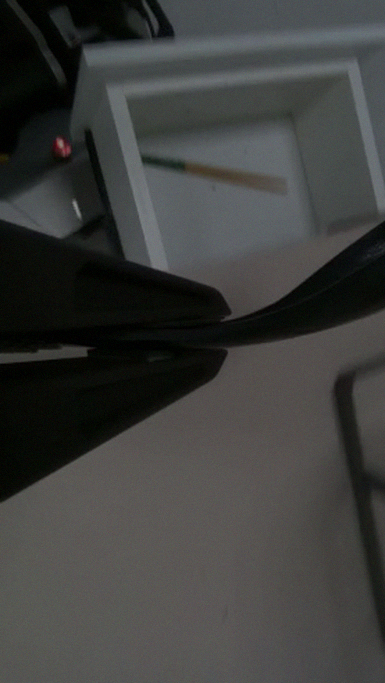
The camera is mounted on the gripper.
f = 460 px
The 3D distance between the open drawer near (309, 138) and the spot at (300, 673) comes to 604 millimetres.
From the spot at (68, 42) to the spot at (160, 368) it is 793 millimetres.
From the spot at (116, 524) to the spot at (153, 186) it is 489 millimetres.
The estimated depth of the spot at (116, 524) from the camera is 191 millimetres.
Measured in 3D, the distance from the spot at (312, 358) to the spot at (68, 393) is 155 millimetres.
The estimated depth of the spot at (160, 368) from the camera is 98 millimetres.
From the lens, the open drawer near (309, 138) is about 615 millimetres away.
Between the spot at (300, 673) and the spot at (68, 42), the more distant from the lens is the spot at (68, 42).
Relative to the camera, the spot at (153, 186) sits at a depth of 589 millimetres.
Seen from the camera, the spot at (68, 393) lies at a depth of 79 millimetres.
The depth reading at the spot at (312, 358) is 213 millimetres.
